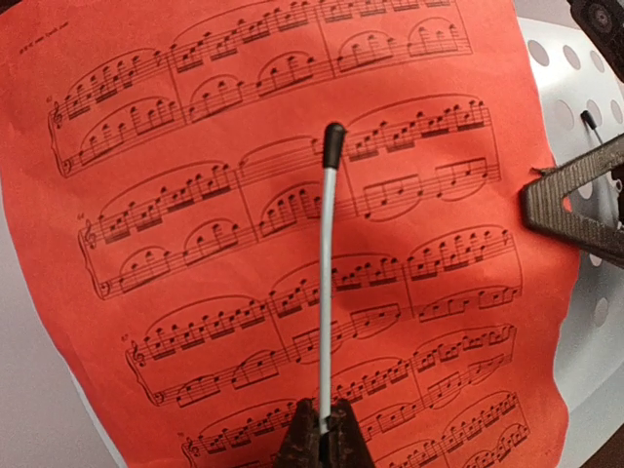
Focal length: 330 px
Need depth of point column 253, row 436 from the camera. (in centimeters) 10.6 cm
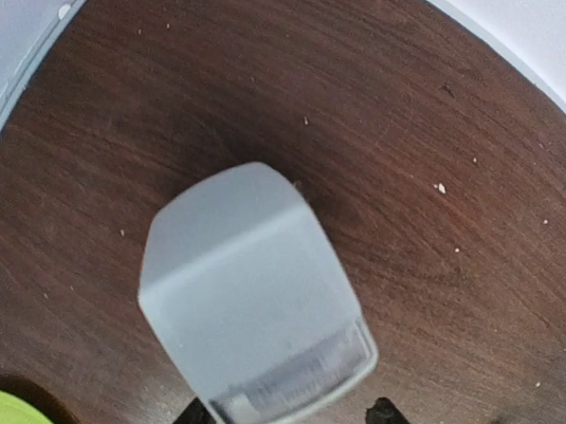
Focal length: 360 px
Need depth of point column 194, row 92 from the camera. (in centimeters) 26.3 cm
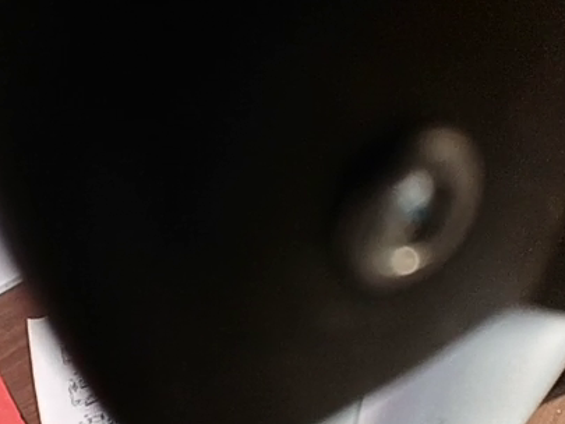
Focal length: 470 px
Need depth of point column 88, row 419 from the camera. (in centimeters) 32.4 cm
